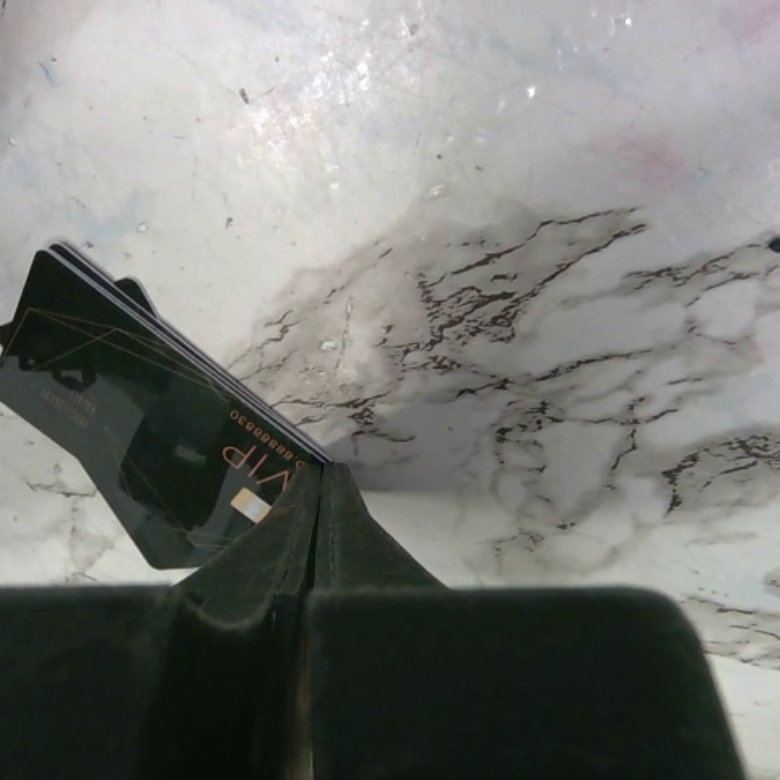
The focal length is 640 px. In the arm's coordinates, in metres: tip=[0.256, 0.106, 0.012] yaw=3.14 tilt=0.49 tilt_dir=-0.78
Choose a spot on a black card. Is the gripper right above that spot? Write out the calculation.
Black card: at (187, 459)
Spot straight below the gripper: (330, 470)
Offset right in the picture ≈ -0.040 m
Offset up in the picture ≈ -0.006 m
Picture right, in the arm's axes = (cos(yaw), sin(yaw)) = (cos(3.14), sin(3.14)) = (-1.000, 0.002)
Picture up, in the arm's axes = (-sin(yaw), cos(yaw)) = (-0.002, -1.000)
Move = offset right * picture right + offset up * picture up = -0.040 * (-1.000, 0.002) + (-0.006) * (-0.002, -1.000) = (0.040, 0.006) m
Target = tip + move = (0.256, 0.106) + (0.040, 0.006) = (0.296, 0.112) m
Length of the move = sqrt(0.040^2 + 0.006^2) = 0.040 m
Lined up (within 0.02 m)? 0.040 >= 0.02, so no
